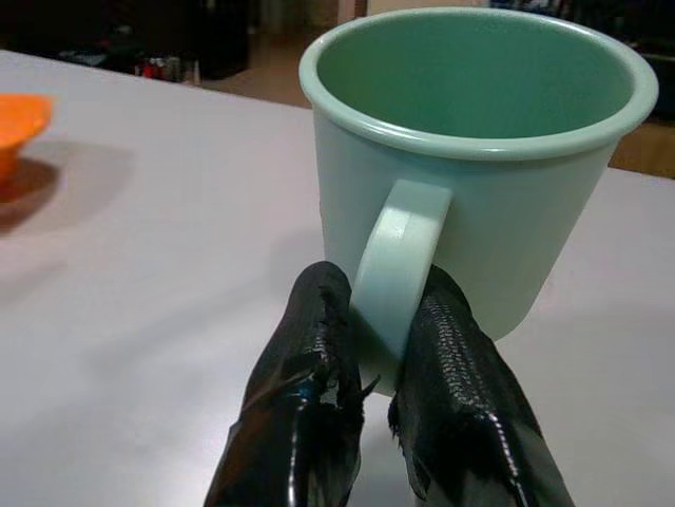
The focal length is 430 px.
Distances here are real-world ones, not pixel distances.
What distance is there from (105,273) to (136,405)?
0.115 meters

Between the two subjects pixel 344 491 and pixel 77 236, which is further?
pixel 77 236

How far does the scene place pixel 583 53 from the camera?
12.3 cm

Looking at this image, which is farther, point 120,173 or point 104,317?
point 120,173

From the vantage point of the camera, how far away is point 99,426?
19.5 cm

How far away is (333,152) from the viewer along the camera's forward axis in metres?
0.105

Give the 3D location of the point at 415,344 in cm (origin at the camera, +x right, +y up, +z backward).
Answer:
(1.2, -1.5, -6.8)

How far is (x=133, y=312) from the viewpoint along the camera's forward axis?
25.5cm

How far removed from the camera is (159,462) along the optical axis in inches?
7.17

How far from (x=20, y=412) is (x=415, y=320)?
216 mm

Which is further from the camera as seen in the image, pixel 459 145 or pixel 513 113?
pixel 513 113

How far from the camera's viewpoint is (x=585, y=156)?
0.292 ft

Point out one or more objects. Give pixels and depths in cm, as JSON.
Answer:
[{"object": "green mug", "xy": [481, 157], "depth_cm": 8.0}]

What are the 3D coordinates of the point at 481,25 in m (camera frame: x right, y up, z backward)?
(0.047, 0.073, -0.139)

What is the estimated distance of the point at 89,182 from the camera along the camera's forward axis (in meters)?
0.385

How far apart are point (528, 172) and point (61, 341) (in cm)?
25.2

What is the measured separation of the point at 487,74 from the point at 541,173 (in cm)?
7.4

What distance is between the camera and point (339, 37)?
127mm
